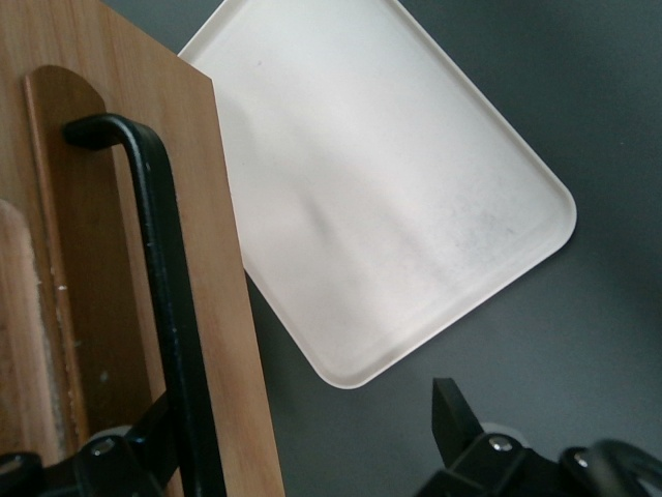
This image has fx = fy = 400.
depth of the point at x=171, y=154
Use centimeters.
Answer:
18.5 cm
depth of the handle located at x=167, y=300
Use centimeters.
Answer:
11.8 cm
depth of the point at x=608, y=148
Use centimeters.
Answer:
30.7 cm
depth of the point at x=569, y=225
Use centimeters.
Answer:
31.5 cm
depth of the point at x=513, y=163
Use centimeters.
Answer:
32.8 cm
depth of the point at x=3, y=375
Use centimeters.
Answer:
11.4 cm
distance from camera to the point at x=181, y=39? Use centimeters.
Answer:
42.1 cm
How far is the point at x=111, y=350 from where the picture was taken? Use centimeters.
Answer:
13.6 cm
